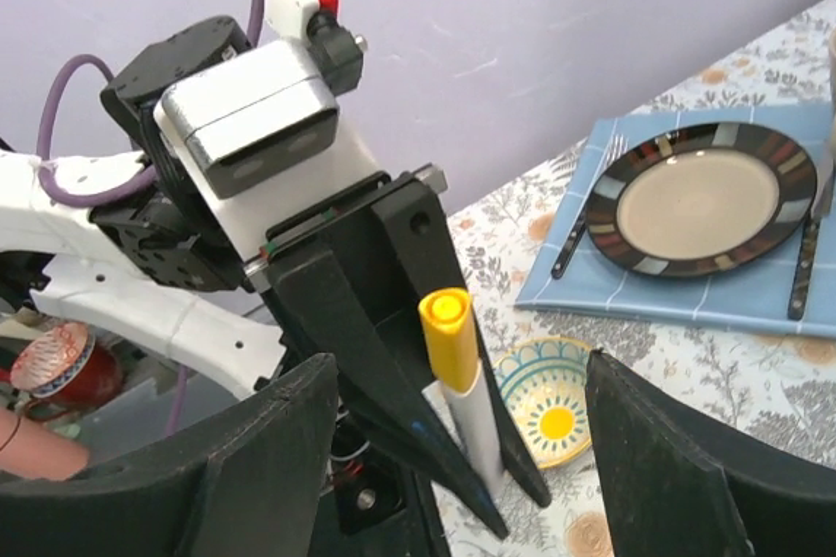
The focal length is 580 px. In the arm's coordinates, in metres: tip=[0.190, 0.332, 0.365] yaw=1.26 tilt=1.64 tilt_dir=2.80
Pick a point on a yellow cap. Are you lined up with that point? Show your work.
Yellow cap: pixel (445, 312)
Going straight down, the gripper lands at: (462, 367)
Error right in the picture ≈ 0.006 m (as if seen from straight overhead; perspective puts the point's pixel left of the landing spot)
Error up in the picture ≈ -0.001 m
Picture right, in the arm's axes = (cos(yaw), sin(yaw)) = (cos(1.26), sin(1.26)) = (0.306, 0.952)
Picture up, in the arm's axes = (-sin(yaw), cos(yaw)) = (-0.952, 0.306)
Move = error right × picture right + error up × picture up = 0.006 × (0.306, 0.952) + (-0.001) × (-0.952, 0.306) = (0.003, 0.005) m
Goal = tip + move = (0.190, 0.332) + (0.003, 0.005) = (0.193, 0.337) m
Length of the move = √(0.003² + 0.005²) = 0.006 m
Lined up (within 0.02 m)? 0.006 < 0.02, so yes
